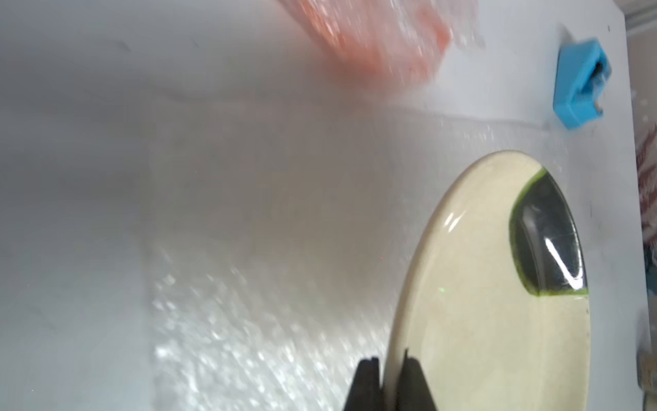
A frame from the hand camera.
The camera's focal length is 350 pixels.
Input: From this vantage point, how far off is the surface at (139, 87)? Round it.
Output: 16 centimeters.
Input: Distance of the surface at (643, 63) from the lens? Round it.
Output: 60 centimeters.
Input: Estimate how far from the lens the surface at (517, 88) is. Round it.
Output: 33 centimeters.
